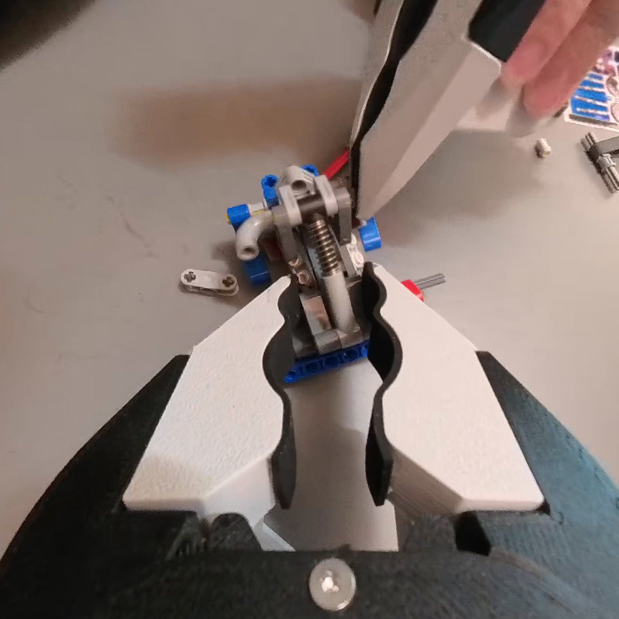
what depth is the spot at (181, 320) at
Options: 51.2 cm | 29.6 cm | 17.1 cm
17.1 cm
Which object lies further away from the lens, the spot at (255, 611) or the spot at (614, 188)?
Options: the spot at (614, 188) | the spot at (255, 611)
the spot at (614, 188)
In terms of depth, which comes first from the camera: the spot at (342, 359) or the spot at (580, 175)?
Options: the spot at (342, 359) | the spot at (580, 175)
the spot at (342, 359)
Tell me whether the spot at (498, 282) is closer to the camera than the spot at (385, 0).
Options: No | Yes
No
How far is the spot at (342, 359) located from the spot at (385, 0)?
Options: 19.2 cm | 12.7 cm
12.7 cm
